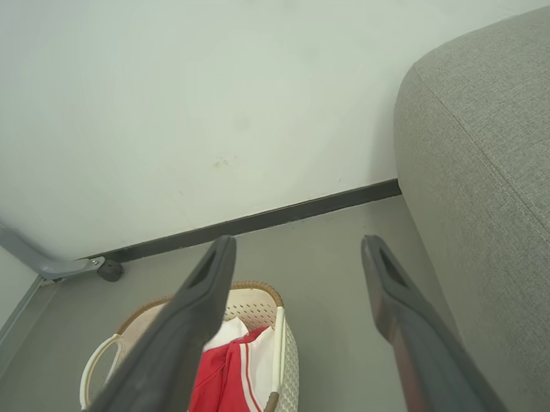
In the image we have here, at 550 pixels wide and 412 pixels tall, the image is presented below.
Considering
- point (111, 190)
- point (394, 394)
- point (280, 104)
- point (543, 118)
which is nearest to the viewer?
point (543, 118)

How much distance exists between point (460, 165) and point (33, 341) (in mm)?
1053

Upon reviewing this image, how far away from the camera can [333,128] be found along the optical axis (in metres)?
0.63

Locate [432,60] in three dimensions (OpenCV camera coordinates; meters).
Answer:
(0.213, -0.198, 0.429)

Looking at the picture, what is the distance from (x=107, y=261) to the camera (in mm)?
894

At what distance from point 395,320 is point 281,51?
22.14 inches

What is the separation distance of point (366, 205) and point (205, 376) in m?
0.49

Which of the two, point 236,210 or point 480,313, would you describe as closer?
point 480,313

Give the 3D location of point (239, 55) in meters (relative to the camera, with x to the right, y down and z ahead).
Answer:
(-0.059, -0.252, 0.571)

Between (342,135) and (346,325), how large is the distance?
0.37 m

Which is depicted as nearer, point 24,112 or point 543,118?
point 543,118

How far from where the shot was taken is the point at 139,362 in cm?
6.6

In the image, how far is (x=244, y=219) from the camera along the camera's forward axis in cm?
81.2

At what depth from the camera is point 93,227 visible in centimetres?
88.0

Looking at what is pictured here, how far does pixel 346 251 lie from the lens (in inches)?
25.92

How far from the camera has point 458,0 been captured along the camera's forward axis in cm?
47.1

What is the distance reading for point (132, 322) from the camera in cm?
54.4

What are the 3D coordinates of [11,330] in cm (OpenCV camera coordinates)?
(-67.1, 31.6, 83.6)

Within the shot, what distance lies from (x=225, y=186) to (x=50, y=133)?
0.36 m

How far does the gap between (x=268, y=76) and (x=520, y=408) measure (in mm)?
574

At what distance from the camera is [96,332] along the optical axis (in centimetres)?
77.5

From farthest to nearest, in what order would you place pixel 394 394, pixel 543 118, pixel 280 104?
pixel 280 104
pixel 394 394
pixel 543 118

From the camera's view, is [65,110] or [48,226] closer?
[65,110]
